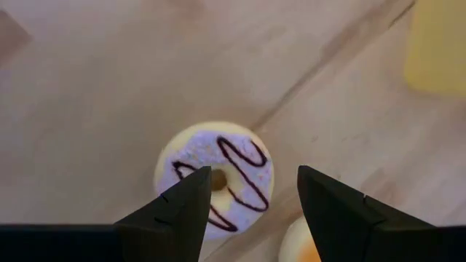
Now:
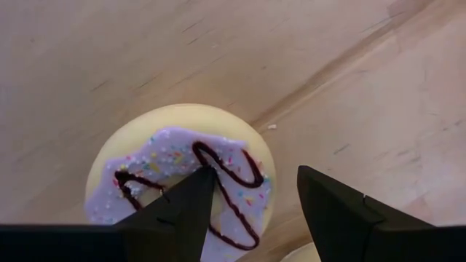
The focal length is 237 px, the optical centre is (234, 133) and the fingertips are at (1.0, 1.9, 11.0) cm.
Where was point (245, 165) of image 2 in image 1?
[254, 151]
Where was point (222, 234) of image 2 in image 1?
[244, 202]
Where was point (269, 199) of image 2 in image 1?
[272, 173]
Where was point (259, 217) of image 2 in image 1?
[267, 187]
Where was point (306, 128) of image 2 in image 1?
[286, 129]
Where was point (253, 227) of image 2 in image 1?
[264, 195]
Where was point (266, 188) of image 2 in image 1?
[269, 166]
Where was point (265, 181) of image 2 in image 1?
[268, 161]
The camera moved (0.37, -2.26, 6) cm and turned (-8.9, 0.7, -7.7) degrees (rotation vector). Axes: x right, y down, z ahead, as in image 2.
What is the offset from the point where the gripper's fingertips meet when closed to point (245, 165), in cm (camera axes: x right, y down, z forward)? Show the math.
Same point in image 1: (254, 151)
Lens distortion: small
Corrected for the turn = (254, 151) rotated by (8.9, -0.7, 7.7) degrees = (251, 117)
Shift in y = 117 - 165 = -48 px
Pixels from centre = 117 - 133 = -16 px
Depth = (focal length × move down - pixels from centre × move ahead) / shift = (237 × (-2.26) - (-16) × 6) / (-48) = (-535.62 - (-96)) / (-48) = -439.62 / (-48) = 9.2 cm
Right of the camera = (x - centre x) × depth / focal length = (245 - 234) × 9.2 / 237 = 0.4 cm
Down from the camera = (y - centre y) × depth / focal length = (165 - 133) × 9.2 / 237 = 1.2 cm
Offset = (right, down, depth) - fingertips = (0.4, 1.2, 9.2) - (1.0, 1.9, 11.0) = (-0.6, -0.7, -1.8) cm
Would closing now pinch that exact spot? maybe
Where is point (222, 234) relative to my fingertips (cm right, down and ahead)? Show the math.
Same point in image 1: (244, 202)
Lens distortion: small
Corrected for the turn = (244, 202) rotated by (8.9, -0.7, 7.7) degrees = (234, 164)
Shift in y = 164 - 234 = -70 px
Pixels from centre = 164 - 133 = 31 px
Depth = (focal length × move down - pixels from centre × move ahead) / shift = (237 × (-2.26) - 31 × 6) / (-70) = (-535.62 - 186) / (-70) = -721.62 / (-70) = 10.3 cm
Right of the camera = (x - centre x) × depth / focal length = (222 - 234) × 10.3 / 237 = -0.5 cm
Down from the camera = (y - centre y) × depth / focal length = (234 - 133) × 10.3 / 237 = 4.4 cm
Offset = (right, down, depth) - fingertips = (-0.5, 4.4, 10.3) - (1.0, 1.9, 11.0) = (-1.5, 2.5, -0.7) cm
Would closing now pinch that exact spot? no
